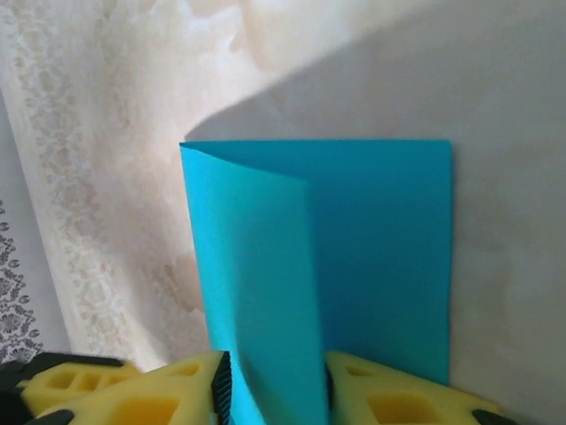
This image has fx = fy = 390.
Q: distance camera the surface at [143, 212]
Answer in mm.
A: 183 millimetres
Q: Checking: how far is the surface at [139, 379] from my camera right now, in mm?
A: 73 millimetres
Q: How much distance separates the camera from the surface at [22, 382], in mm?
A: 153 millimetres
Q: Has the surface at [342, 193] got more than 54 millimetres of space between it and the camera?
A: yes
Q: Distance to the surface at [152, 17] exceeds distance to the surface at [269, 371] by how much, in mm?
A: 42 millimetres
Q: What distance is the surface at [382, 326] from the camera at, in mm?
A: 78 millimetres
Q: Estimate how far the surface at [143, 212] lies from the surface at [139, 379] in the physical scene. Answer in mm.
A: 121 millimetres
